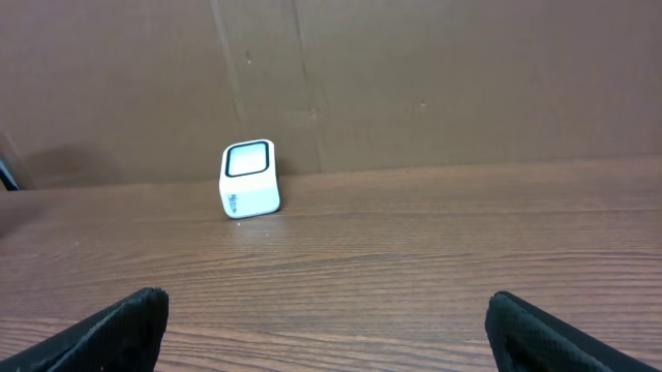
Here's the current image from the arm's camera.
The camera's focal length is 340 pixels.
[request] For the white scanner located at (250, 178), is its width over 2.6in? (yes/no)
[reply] Yes.
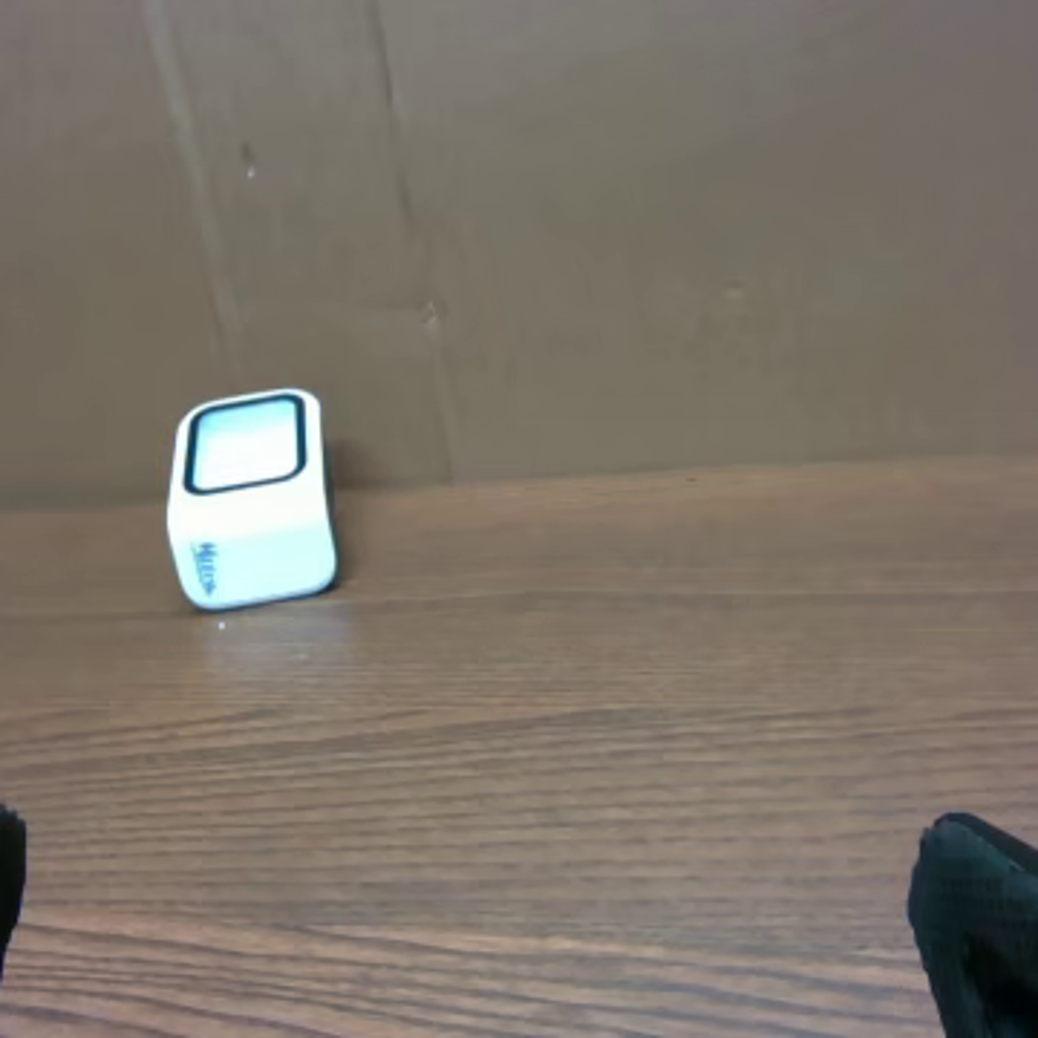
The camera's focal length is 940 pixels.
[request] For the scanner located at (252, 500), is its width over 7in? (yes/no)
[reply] No.
